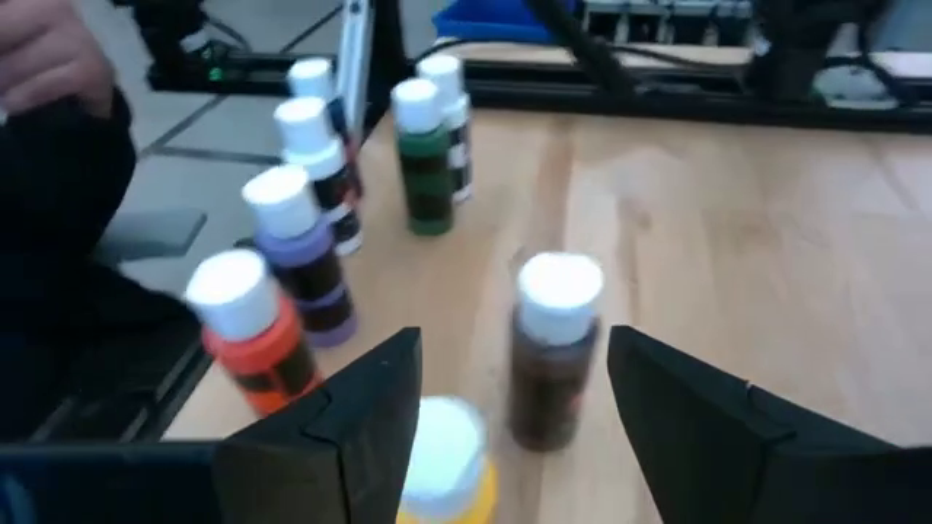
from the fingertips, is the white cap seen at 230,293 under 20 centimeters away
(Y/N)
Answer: Y.
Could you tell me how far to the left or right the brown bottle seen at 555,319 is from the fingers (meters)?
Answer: 0.018 meters right, roughly.
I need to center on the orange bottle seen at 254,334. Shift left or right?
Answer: Should be left.
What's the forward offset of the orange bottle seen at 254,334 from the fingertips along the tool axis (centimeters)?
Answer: Roughly 5.4 centimeters ahead of the tips.
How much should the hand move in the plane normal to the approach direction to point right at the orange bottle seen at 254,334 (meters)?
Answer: Go 0.088 meters left and 0.027 meters down.
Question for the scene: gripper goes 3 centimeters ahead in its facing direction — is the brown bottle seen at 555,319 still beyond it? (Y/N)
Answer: Y.
